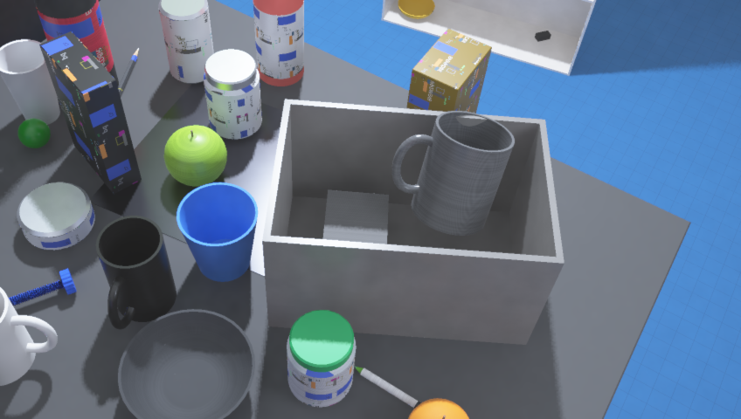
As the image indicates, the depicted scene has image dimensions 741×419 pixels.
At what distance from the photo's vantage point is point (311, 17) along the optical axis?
2.602 meters

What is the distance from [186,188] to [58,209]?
0.521ft

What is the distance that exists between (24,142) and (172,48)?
0.233 metres

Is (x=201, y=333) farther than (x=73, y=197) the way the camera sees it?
No

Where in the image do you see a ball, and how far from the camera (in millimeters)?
(34, 133), 1012 millimeters

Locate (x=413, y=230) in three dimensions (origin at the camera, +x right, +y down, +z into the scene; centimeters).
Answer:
(5.5, 2.6, 99.3)

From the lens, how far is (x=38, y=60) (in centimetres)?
103.7

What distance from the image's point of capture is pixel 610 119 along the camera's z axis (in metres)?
2.394

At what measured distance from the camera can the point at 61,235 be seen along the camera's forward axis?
921 millimetres

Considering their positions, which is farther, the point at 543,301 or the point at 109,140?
the point at 109,140

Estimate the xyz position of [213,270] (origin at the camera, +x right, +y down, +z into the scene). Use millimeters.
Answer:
(-182, 71, 903)

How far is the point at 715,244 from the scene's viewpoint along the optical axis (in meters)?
2.118

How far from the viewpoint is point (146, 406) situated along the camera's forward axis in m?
0.813

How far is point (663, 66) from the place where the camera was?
8.411ft

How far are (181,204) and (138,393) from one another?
21.1 centimetres

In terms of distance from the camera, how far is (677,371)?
6.143 ft

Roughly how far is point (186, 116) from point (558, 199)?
52.8 cm

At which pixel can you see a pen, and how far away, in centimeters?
[388,387], 85.3 centimeters

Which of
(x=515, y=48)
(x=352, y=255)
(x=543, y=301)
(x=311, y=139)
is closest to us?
(x=352, y=255)
